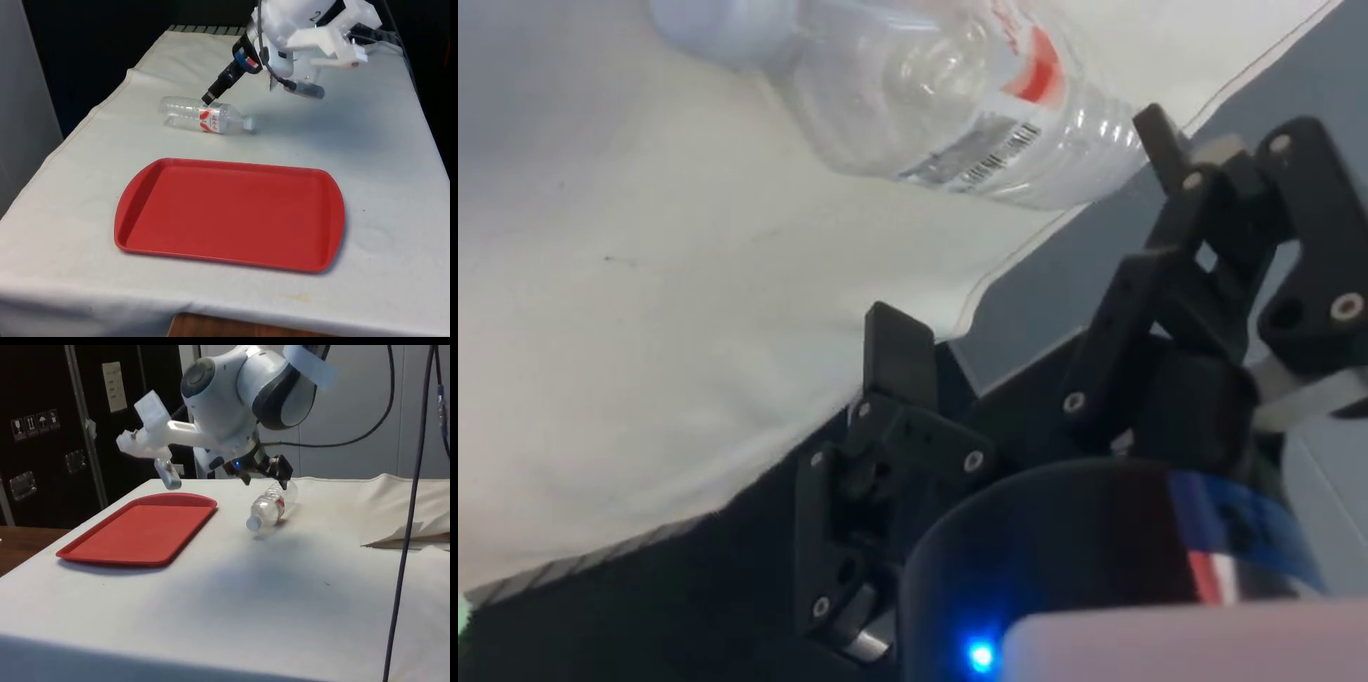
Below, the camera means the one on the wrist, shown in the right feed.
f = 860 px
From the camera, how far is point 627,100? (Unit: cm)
26 cm

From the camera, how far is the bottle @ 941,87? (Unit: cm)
22 cm

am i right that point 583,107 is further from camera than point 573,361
No

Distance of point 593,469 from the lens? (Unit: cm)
56 cm

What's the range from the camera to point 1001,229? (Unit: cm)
54 cm

